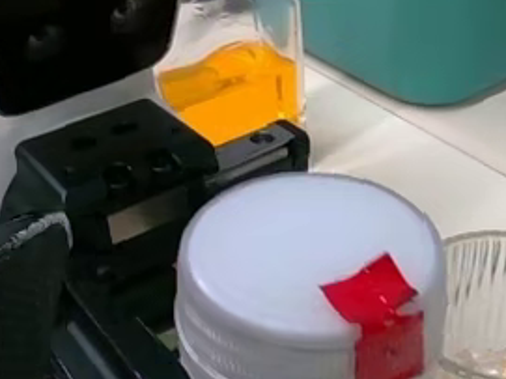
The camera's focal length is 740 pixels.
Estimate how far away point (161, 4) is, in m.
0.151
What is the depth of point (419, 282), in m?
0.093
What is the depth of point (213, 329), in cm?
9.2
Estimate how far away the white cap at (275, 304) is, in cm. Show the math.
True size: about 3.4 cm
Opposite edges: (177, 296), (441, 318)
Size in pixels = sqrt((441 - 177)^2 + (318 - 296)^2) = 265 px
Distance from the camera = focal length * true size / size in pixels = 740 * 3.4 / 265 = 9.5 cm
